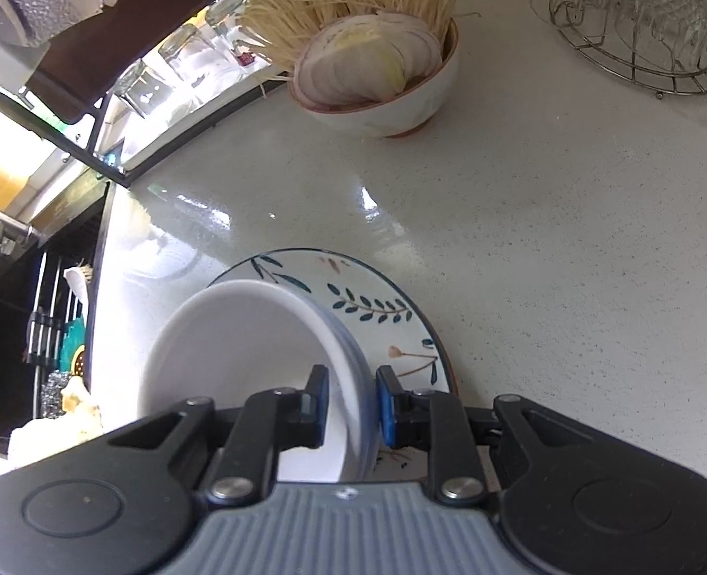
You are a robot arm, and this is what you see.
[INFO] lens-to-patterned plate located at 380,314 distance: 7.6 inches
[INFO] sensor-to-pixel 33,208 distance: 23.6 inches
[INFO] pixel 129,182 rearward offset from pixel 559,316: 8.5 inches
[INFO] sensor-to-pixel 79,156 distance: 13.4 inches
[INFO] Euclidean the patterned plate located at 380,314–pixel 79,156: 15.2 inches
